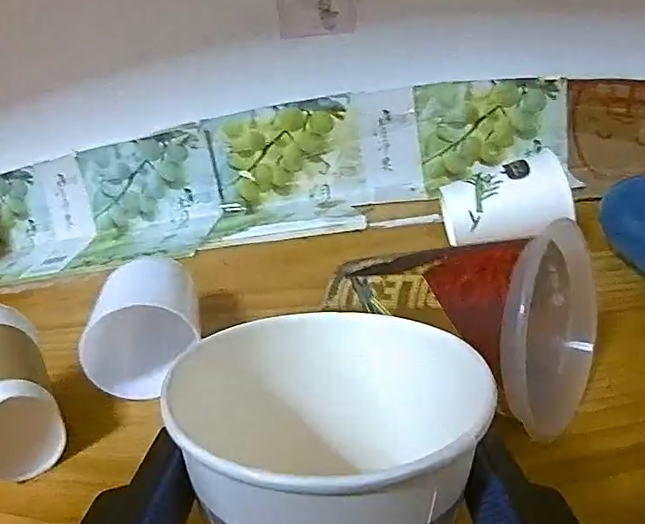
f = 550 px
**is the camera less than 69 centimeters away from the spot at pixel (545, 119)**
yes

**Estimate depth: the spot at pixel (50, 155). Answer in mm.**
Its depth is about 556 millimeters.

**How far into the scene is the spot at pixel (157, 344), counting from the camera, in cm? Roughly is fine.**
Roughly 28 centimeters from the viewpoint.

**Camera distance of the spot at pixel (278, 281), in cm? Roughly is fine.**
That's 40 centimeters.

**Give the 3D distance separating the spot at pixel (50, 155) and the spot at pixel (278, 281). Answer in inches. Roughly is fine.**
I get 14 inches.

